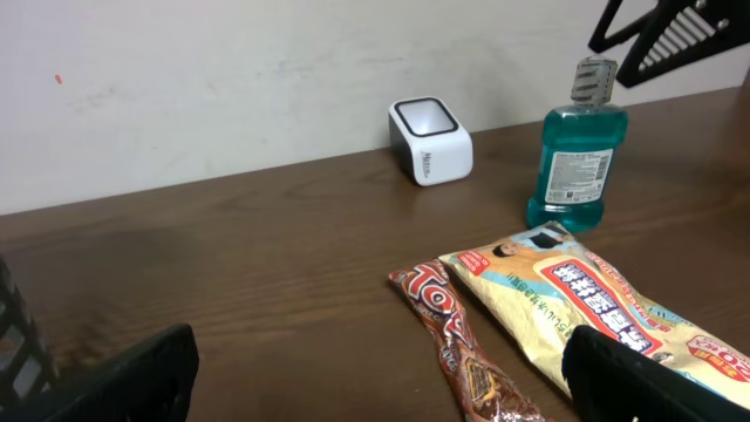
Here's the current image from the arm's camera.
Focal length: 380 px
Turning the image 90 degrees clockwise, in which half would the bottle at (584, 129) land, bottom or top?
=> bottom
Would the white barcode scanner at (430, 140) need a longer hook than the packet at (551, 288) to pull it in to the camera?
=> yes
Treated as a south-up map, would the packet at (551, 288) lie to the north of the white barcode scanner at (430, 140)?
=> yes
If a bug swapped left and right in a detector, which object would it wrongly call the left one, the white barcode scanner at (430, 140) or the cap at (598, 68)?
=> the cap
With pixel x growing to the right, is the x of the white barcode scanner at (430, 140) minus the x of the cap at (598, 68) negative or positive?
=> negative
To crop the cap at (598, 68) out of the photo while keeping the white barcode scanner at (430, 140), which edge should you trim from: top or bottom?
=> top
